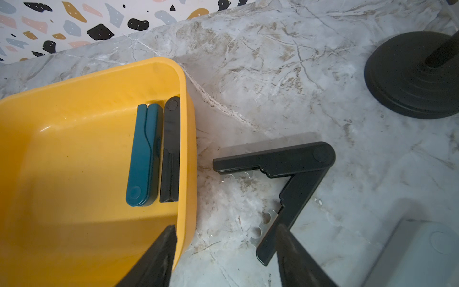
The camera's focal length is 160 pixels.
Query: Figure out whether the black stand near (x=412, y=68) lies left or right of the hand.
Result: Right, judging by the image.
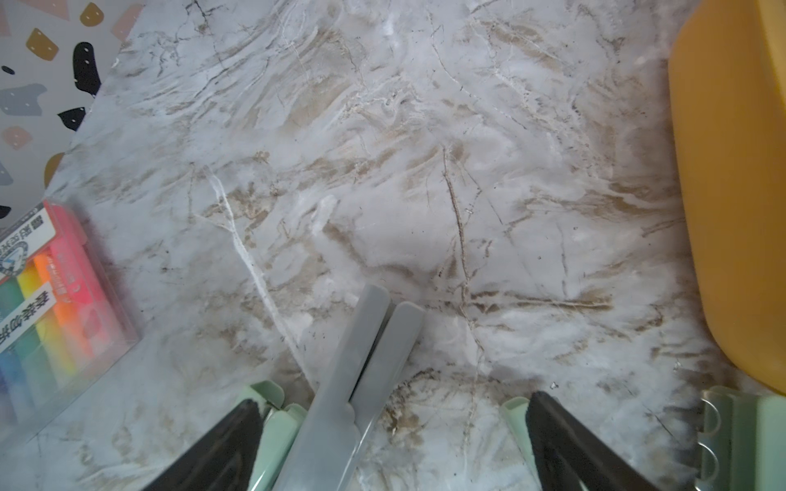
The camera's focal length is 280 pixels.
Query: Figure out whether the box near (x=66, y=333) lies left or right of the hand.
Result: Left, judging by the image.
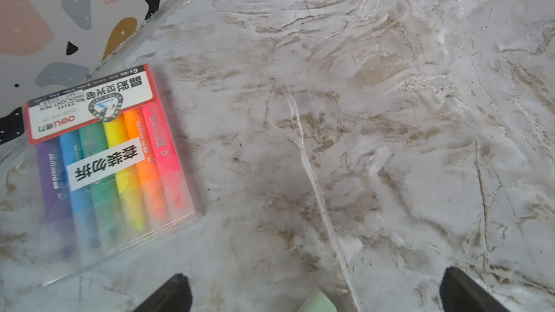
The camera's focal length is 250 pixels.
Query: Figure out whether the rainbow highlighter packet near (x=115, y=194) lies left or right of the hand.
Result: Left, judging by the image.
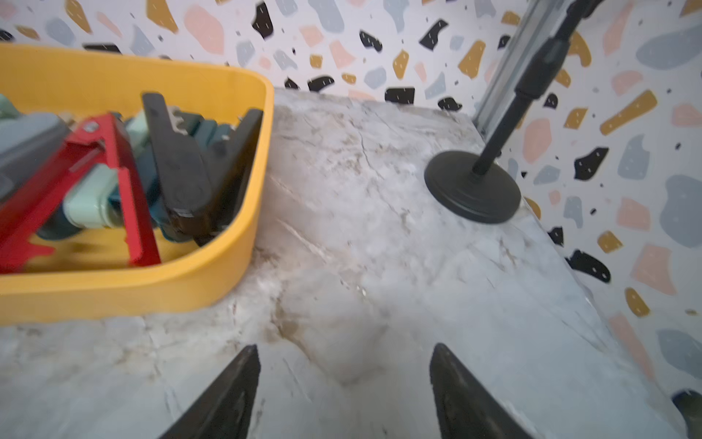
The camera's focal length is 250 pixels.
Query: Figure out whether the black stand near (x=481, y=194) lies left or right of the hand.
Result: Right, judging by the image.
